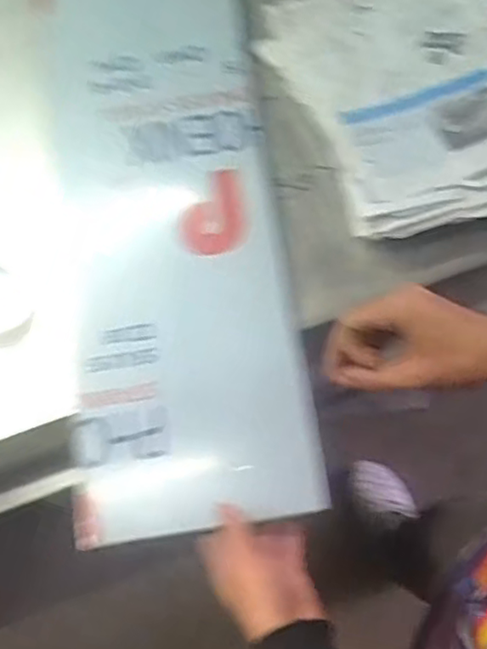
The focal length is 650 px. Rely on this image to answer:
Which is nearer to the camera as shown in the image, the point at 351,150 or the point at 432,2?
the point at 351,150

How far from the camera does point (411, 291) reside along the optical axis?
48.4 centimetres

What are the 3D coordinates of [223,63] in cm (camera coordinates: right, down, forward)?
(-2.0, -27.5, 73.7)

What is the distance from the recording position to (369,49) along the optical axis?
767 mm

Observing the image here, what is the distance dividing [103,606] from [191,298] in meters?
0.960

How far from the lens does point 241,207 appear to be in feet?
2.261

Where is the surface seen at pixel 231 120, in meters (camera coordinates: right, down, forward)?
(-0.011, -0.211, 0.717)

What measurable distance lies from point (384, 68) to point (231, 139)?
18.7 cm

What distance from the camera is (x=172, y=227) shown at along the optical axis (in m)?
0.680

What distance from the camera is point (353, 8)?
781mm

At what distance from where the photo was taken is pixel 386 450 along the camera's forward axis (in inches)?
56.35

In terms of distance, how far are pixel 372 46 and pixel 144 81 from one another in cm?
25.7

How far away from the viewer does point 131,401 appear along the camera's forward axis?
2.082 ft

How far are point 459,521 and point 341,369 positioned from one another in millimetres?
455

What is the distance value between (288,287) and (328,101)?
0.214 m

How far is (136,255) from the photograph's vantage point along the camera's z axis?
66.7 centimetres

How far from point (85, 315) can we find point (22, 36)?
0.341 meters

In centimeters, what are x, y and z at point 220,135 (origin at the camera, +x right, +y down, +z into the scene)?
(-2.3, -19.4, 71.3)

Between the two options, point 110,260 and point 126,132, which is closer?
point 110,260

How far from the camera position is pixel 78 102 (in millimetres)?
753

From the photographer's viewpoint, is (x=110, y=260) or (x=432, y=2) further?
(x=432, y=2)
